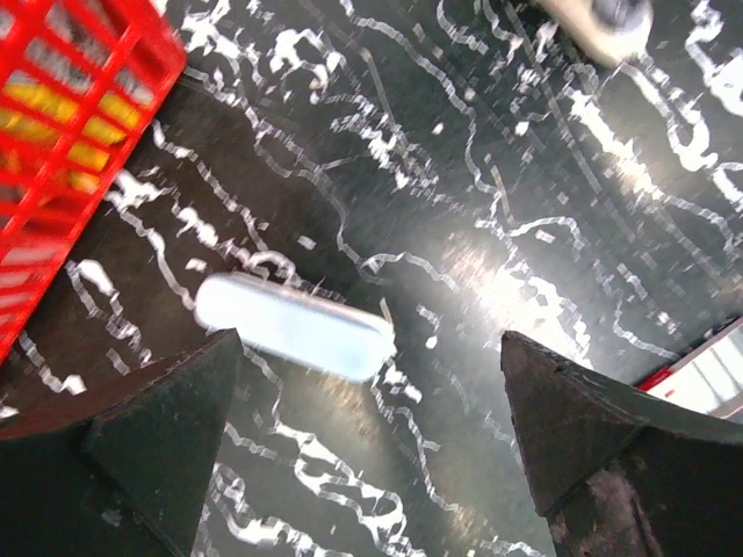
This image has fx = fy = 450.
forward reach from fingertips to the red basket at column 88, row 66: 4.4 inches.
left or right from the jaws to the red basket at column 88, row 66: Left.
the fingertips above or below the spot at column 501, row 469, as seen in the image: Above.
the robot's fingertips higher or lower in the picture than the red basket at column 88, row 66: Lower.
